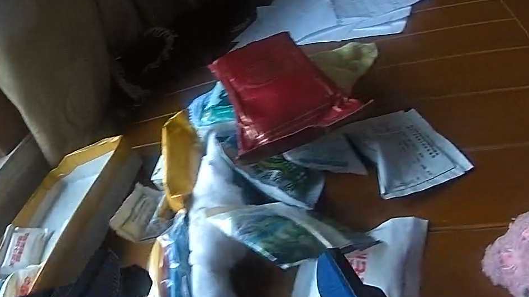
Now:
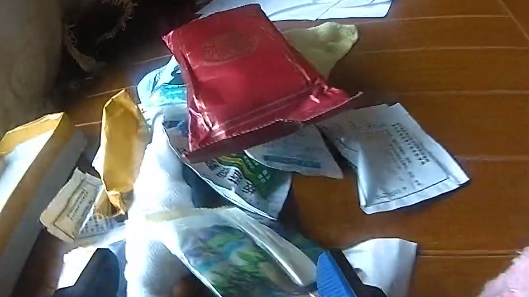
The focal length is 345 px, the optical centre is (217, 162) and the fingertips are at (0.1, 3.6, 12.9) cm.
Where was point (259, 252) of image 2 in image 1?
[299, 229]
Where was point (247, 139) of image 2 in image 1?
[283, 143]
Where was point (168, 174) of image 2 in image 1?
[222, 178]
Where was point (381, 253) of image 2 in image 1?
[399, 228]
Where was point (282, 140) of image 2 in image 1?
[313, 144]
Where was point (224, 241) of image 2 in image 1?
[271, 222]
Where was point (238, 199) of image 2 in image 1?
[281, 194]
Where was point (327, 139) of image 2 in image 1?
[352, 143]
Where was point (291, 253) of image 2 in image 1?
[325, 230]
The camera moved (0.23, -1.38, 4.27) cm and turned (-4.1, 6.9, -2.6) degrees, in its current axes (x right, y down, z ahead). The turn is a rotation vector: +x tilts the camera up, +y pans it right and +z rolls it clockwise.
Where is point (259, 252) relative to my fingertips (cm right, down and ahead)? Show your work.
Match in image 1: (299, 229)
Lens distortion: small
With the camera's turn undone = (299, 229) rotated by (4.1, -6.9, 2.6) degrees = (253, 205)
Parallax in y = 205 - 252 = -47 px
Pixels from centre = 205 - 162 = 43 px
Depth = (focal length * move down - pixels from centre * move ahead) / parallax = (345 * (-1.38) - 43 * 4.27) / (-47) = (-476.1 - 183.61) / (-47) = -659.71 / (-47) = 14.0 cm
Right of the camera = (x - centre x) * depth / focal length = (259 - 217) * 14.0 / 345 = 1.7 cm
Down from the camera = (y - centre y) * depth / focal length = (252 - 162) * 14.0 / 345 = 3.7 cm
From the fingertips = (right, down, depth) - fingertips = (1.7, 3.7, 14.0) - (0.1, 3.6, 12.9) = (1.6, 0.1, 1.1) cm
Would the fingertips close on that exact spot? maybe
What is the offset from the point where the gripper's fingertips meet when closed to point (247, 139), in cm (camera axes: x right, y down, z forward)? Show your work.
Match in image 1: (283, 143)
Lens distortion: small
With the camera's turn undone = (283, 143) rotated by (4.1, -6.9, 2.6) degrees = (242, 121)
Parallax in y = 121 - 139 = -18 px
Pixels from centre = 121 - 162 = -41 px
Depth = (focal length * move down - pixels from centre * move ahead) / parallax = (345 * (-1.38) - (-41) * 4.27) / (-18) = (-476.1 - (-175.07)) / (-18) = -301.03 / (-18) = 16.7 cm
Right of the camera = (x - centre x) * depth / focal length = (247 - 217) * 16.7 / 345 = 1.5 cm
Down from the camera = (y - centre y) * depth / focal length = (139 - 162) * 16.7 / 345 = -1.1 cm
From the fingertips = (right, down, depth) - fingertips = (1.5, -1.1, 16.7) - (0.1, 3.6, 12.9) = (1.4, -4.7, 3.8) cm
Would the fingertips close on that exact spot? no
